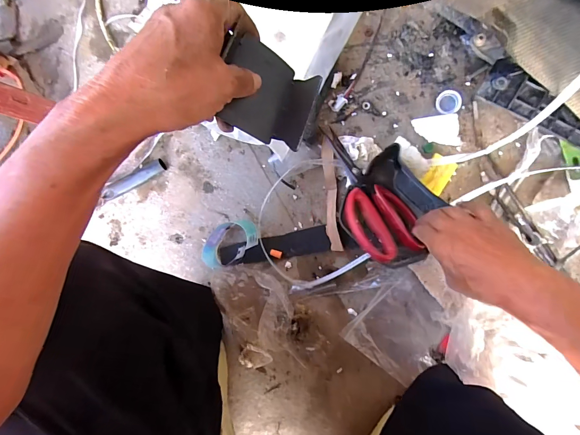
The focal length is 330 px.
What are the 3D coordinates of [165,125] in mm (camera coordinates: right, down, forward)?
(-71, -52, 185)

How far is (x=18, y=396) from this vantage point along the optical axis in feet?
0.62

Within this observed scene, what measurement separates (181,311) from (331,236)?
0.23 m

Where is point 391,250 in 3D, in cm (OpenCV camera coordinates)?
(11.9, 3.9, 38.2)

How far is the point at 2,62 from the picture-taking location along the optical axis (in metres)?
0.52

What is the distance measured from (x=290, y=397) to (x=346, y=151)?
15.37 inches

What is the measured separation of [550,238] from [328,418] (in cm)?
41.6

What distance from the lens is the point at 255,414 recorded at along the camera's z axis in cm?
52.6

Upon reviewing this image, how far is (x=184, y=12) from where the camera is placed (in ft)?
0.61

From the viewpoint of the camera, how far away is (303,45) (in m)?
0.47

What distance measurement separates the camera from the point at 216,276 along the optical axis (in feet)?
1.63

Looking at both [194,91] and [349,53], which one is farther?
[349,53]

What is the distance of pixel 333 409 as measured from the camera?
504 millimetres

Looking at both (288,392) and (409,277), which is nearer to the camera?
(409,277)

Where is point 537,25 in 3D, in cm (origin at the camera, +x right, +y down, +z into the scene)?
(27.1, -21.0, 35.6)

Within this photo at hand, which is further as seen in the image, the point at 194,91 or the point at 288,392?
the point at 288,392

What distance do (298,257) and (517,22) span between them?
392 millimetres

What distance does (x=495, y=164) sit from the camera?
45.2 cm

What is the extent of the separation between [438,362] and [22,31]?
841 mm

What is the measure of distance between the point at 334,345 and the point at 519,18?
47.5 cm

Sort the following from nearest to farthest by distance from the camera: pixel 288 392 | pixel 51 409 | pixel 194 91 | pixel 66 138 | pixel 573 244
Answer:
1. pixel 66 138
2. pixel 194 91
3. pixel 51 409
4. pixel 573 244
5. pixel 288 392

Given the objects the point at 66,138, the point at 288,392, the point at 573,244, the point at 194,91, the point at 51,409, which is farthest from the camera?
the point at 288,392

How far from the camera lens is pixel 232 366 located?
1.732 ft
